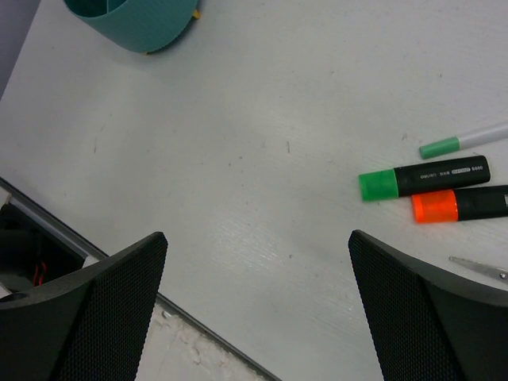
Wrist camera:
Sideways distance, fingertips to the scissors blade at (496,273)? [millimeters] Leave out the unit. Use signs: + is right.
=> 196
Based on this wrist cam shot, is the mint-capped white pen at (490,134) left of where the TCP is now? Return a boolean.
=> false
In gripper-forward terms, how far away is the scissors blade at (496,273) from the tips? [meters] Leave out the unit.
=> 0.031
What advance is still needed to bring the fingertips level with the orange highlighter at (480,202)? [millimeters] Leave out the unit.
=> 75
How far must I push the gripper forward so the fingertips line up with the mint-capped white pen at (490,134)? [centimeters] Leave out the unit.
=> 13.0
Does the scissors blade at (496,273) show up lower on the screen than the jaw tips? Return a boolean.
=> true
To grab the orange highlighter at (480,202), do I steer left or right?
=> right
